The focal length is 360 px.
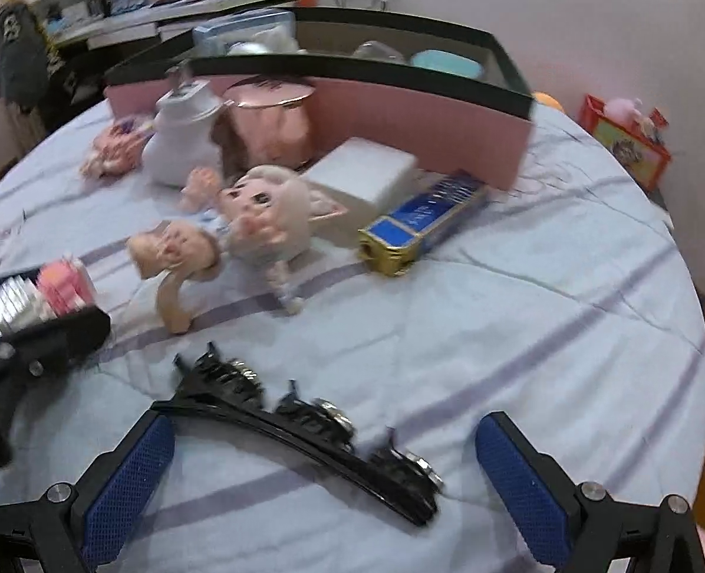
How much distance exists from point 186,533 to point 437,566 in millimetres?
72

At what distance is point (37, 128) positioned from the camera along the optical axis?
1476 millimetres

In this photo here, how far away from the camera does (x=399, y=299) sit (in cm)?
13.9

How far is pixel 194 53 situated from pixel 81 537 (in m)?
0.367

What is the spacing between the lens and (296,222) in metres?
0.131

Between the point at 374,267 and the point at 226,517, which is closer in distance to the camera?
the point at 226,517

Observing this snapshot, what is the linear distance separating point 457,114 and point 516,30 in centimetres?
125.4

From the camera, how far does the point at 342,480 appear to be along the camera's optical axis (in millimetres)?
94

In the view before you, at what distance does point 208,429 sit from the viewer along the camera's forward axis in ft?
0.330

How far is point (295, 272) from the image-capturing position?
0.477 feet

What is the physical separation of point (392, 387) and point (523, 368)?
0.166 feet

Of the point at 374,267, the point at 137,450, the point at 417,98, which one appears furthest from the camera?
the point at 417,98

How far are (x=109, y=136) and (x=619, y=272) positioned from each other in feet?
1.045

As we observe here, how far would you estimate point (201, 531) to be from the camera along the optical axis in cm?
7.9

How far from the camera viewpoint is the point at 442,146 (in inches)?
7.33

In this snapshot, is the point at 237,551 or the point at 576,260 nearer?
the point at 237,551

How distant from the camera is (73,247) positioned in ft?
0.480

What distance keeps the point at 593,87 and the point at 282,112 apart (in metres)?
1.371

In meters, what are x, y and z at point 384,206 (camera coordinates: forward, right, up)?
(0.154, 0.014, 0.034)

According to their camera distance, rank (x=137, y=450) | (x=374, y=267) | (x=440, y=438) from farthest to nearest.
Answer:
(x=374, y=267), (x=440, y=438), (x=137, y=450)

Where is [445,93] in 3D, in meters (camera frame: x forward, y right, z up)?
(0.165, 0.049, 0.100)

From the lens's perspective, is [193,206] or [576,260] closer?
[193,206]

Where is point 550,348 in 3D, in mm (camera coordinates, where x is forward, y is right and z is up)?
(127, 79, -23)
